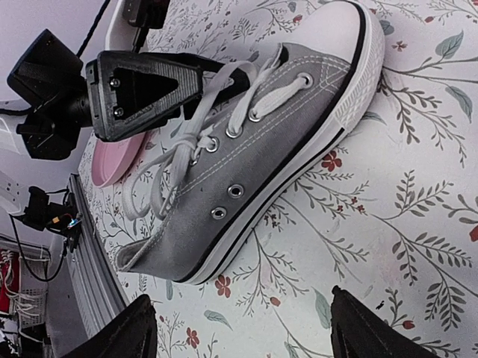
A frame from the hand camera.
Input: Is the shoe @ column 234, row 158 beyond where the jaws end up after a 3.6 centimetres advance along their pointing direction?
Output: Yes.
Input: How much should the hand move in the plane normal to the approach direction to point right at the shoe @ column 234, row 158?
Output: Left 0.4 centimetres, up 3.7 centimetres.
